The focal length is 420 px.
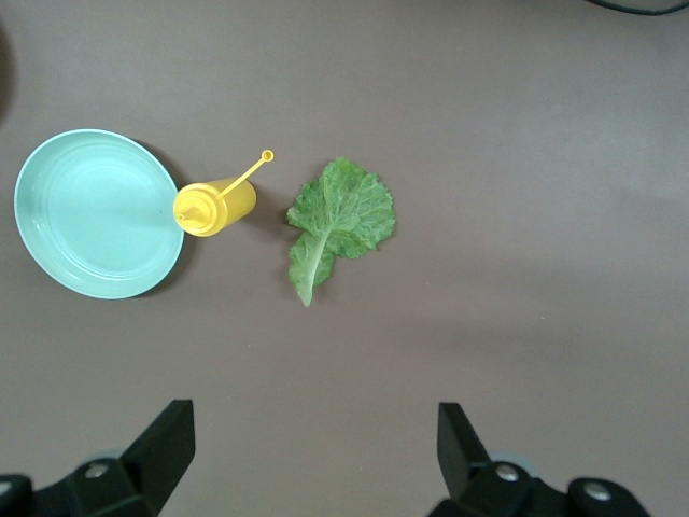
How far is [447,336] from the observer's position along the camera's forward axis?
1.769 ft

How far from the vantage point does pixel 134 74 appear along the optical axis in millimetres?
471

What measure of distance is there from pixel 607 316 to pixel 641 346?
0.07 m

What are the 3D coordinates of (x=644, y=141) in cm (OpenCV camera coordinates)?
(34.7, -13.8, 48.1)

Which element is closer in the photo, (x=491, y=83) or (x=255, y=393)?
(x=491, y=83)

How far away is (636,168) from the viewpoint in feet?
1.60

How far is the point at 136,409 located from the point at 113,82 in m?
0.42

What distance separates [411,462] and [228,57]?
573 mm

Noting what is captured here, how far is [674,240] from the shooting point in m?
0.51

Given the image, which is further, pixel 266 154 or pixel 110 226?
pixel 110 226

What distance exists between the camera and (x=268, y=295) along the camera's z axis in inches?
20.89

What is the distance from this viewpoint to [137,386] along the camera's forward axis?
22.10 inches

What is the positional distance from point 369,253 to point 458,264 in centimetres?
11.1

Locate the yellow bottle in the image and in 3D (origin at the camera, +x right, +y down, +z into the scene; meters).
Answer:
(216,206), at (-0.112, -0.046, 0.357)

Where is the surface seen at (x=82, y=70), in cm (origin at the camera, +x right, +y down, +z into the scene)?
(-30.2, -21.6, 47.0)

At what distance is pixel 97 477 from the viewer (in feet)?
0.33

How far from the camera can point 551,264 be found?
516 millimetres
